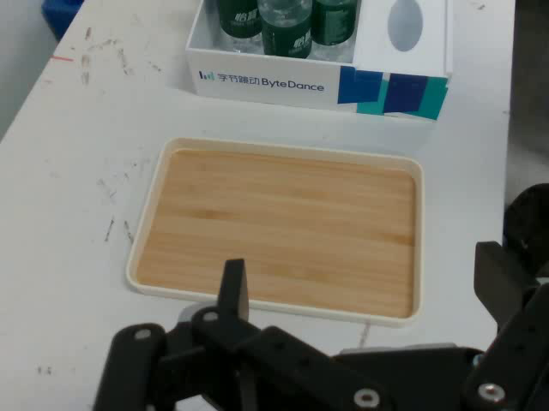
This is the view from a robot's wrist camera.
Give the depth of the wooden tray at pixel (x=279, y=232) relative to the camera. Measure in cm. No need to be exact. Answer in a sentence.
From where the picture was taken, the wooden tray at pixel (x=279, y=232) is about 56 centimeters away.

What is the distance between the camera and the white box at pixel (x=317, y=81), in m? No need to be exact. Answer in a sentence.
The distance from the camera to the white box at pixel (x=317, y=81) is 0.60 meters.

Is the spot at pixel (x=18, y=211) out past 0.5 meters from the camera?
Yep

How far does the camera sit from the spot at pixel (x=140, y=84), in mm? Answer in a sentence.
The spot at pixel (x=140, y=84) lies at roughly 678 millimeters from the camera.

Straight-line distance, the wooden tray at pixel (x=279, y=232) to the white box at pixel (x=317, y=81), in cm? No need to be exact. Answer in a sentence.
The vector from the wooden tray at pixel (x=279, y=232) to the white box at pixel (x=317, y=81) has a length of 18 centimeters.

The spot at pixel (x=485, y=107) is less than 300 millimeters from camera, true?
Nope

